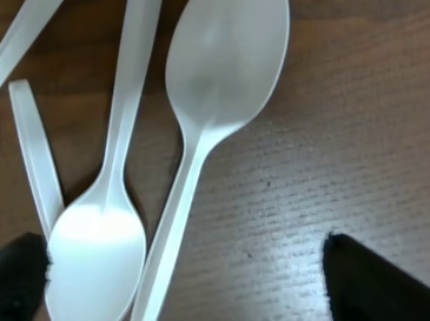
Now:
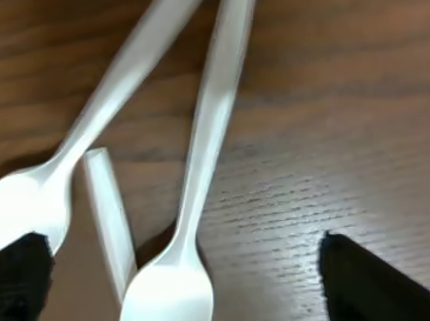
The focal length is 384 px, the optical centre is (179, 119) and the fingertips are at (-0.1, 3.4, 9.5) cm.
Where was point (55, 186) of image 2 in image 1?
out of view
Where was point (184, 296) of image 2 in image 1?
[113, 240]
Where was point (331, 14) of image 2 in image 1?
out of view
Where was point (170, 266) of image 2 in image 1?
[96, 205]
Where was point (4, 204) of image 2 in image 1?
out of view
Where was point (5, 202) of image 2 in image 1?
out of view
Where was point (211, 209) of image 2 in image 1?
[141, 146]
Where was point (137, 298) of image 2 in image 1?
[63, 240]
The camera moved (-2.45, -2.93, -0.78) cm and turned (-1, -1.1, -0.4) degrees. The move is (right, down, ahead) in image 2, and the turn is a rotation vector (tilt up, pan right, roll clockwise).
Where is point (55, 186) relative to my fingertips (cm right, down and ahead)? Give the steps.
Same point in image 1: out of view, so can't triangulate
Depth ≈ 15.0 cm
Right of the camera = (x - centre x) · depth / focal length = (55 - 179) · 15.0 / 384 = -4.8 cm
Down from the camera = (y - centre y) · depth / focal length = (186 - 119) · 15.0 / 384 = 2.6 cm
From the fingertips = (right, down, depth) - fingertips = (-4.8, 2.6, 15.0) - (-0.1, 3.4, 9.5) = (-4.7, -0.8, 5.5) cm
Would closing now pinch that exact spot? no
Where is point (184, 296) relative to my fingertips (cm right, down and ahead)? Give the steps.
Same point in image 1: (113, 240)
Lens distortion: small
Without the rotation = (113, 240) rotated by (1, 1.1, 0.4) degrees = (120, 232)
Disparity in x = 120 - 184 = -64 px
Pixels from centre = 120 - 179 = -59 px
Depth = (focal length · move right - pixels from centre · move ahead) / disparity = (384 · (-2.45) - (-59) · (-0.78)) / (-64) = (-940.8 - 46.02) / (-64) = -986.82 / (-64) = 15.4 cm
Right of the camera = (x - centre x) · depth / focal length = (184 - 179) · 15.4 / 384 = 0.2 cm
Down from the camera = (y - centre y) · depth / focal length = (296 - 119) · 15.4 / 384 = 7.1 cm
From the fingertips = (right, down, depth) - fingertips = (0.2, 7.1, 15.4) - (-0.1, 3.4, 9.5) = (0.3, 3.7, 5.9) cm
Would closing now pinch that exact spot? no
